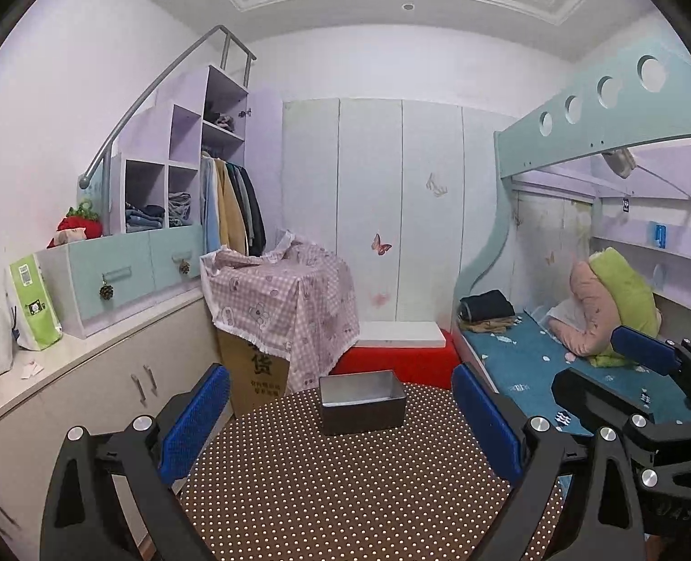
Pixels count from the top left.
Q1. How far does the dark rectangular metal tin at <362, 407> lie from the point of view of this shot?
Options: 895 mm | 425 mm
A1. 425 mm

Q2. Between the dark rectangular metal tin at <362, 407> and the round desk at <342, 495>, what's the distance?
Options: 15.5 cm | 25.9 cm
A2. 15.5 cm

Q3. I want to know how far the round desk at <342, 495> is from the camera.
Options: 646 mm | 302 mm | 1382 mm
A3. 302 mm

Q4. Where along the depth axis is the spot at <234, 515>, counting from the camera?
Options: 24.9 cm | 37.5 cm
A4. 24.9 cm

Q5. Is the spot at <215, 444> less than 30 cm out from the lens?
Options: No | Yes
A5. No

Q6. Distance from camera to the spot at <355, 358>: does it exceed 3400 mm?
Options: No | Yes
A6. No

